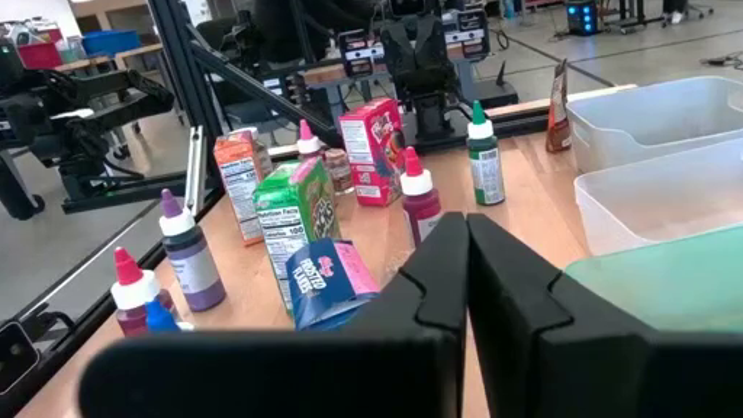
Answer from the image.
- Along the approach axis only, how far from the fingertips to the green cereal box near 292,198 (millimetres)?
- 239 mm.
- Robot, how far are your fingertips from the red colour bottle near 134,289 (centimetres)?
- I'd put it at 30.4 cm.
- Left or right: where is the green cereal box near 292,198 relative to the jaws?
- Left, that's it.
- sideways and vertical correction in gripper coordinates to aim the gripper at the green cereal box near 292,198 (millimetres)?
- The gripper should go 115 mm to the left and 107 mm down.
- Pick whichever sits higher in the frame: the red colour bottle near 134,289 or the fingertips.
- The fingertips are higher in the frame.
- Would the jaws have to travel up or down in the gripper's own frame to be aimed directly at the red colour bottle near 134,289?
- It's down in the gripper's frame.
